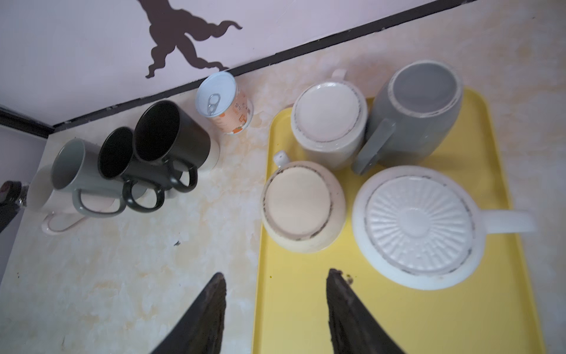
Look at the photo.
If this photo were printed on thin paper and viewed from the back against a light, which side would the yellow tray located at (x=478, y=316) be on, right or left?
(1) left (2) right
1

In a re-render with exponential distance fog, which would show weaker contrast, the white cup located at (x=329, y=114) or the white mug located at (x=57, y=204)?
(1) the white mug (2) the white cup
1

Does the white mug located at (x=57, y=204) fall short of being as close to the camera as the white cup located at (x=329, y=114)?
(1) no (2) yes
2

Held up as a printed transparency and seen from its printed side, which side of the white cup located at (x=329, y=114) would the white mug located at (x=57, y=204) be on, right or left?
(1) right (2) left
2

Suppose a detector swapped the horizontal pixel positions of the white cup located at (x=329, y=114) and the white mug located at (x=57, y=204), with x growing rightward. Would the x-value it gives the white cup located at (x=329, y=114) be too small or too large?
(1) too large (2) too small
2

